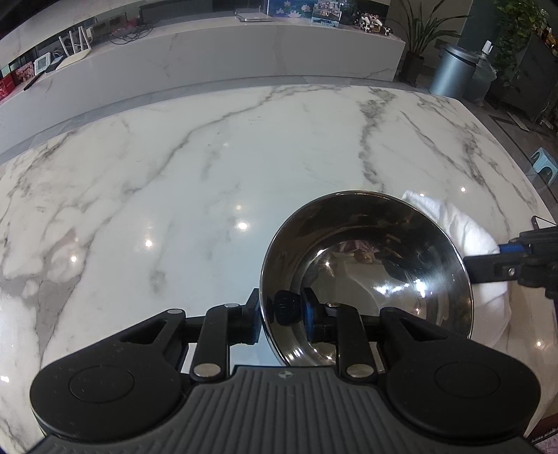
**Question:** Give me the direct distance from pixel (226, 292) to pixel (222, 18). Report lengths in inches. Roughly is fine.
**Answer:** ~56 inches.

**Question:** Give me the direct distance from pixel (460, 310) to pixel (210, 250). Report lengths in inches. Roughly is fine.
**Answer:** ~7 inches.

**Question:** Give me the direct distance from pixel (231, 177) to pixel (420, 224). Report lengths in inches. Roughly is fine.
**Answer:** ~7 inches.

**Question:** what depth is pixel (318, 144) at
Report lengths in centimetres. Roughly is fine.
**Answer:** ~29 centimetres.

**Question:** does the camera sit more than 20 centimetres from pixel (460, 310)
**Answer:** Nope.

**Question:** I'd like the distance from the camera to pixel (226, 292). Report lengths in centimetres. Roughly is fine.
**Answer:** ~19 centimetres.

